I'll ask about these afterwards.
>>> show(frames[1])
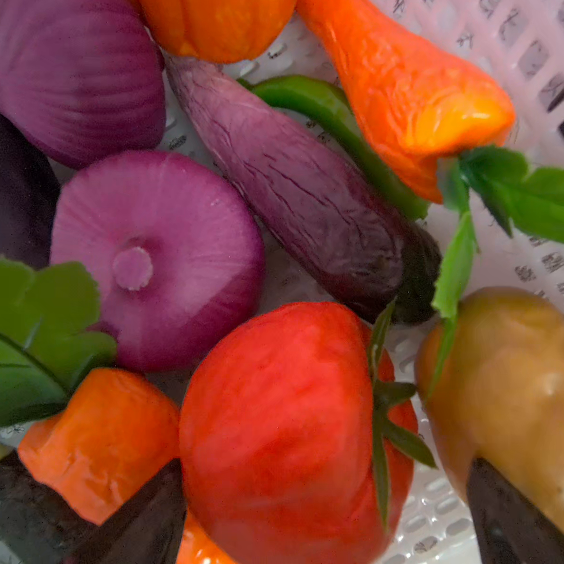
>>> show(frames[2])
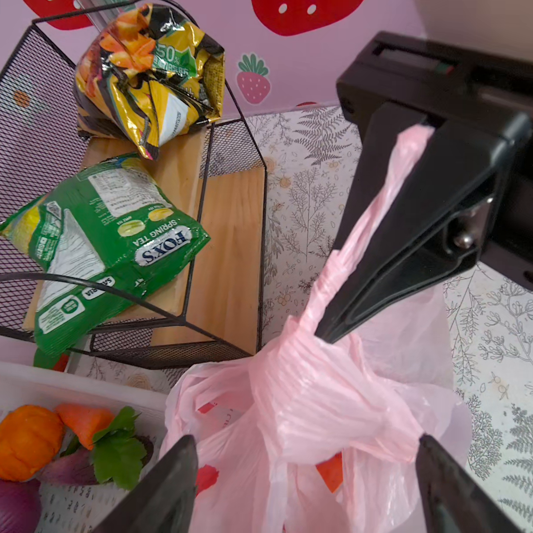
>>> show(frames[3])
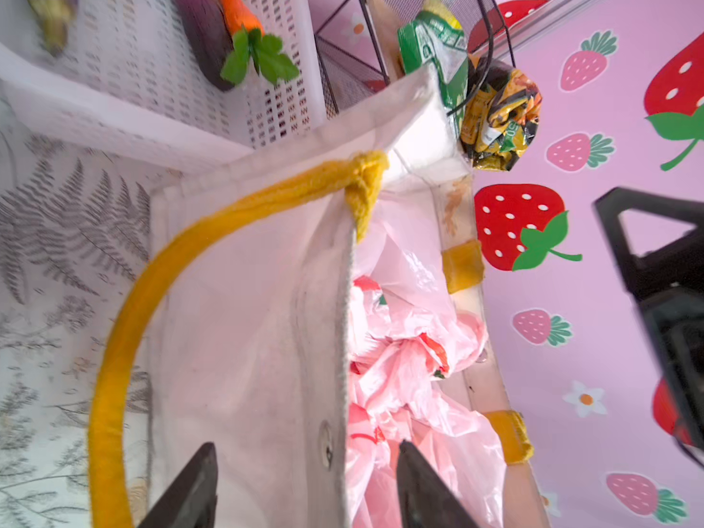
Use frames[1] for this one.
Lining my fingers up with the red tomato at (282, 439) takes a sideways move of 0.010 meters to the left.
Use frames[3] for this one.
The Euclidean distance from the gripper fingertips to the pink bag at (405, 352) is 0.133 meters.
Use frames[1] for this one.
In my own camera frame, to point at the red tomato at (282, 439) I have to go up.
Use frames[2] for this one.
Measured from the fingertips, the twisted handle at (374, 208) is 0.076 meters away.
